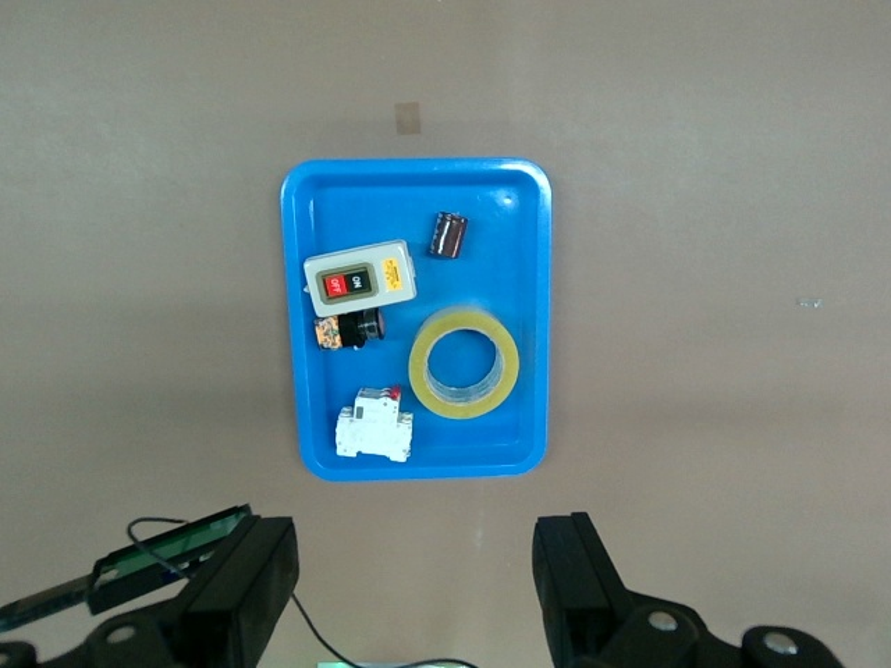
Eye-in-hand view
Can I get the width of the blue tray at pixel (341, 205)?
A) 26 centimetres
B) 43 centimetres
A) 26 centimetres
What gripper opening do I need for the tape at pixel (468, 402)?
A) 5 centimetres
B) 3 centimetres
C) 11 centimetres
D) 23 centimetres
C) 11 centimetres
Estimate how far from the lens the tape at pixel (468, 402) is.
A) 38 centimetres
B) 56 centimetres
C) 26 centimetres
B) 56 centimetres
So how far away from us is the blue tray at pixel (341, 205) in this picture?
A) 95 centimetres
B) 55 centimetres
B) 55 centimetres
What's the length of the vector from the tape at pixel (468, 402) to the blue tray at pixel (341, 205)?
A) 44 centimetres
B) 24 centimetres
B) 24 centimetres
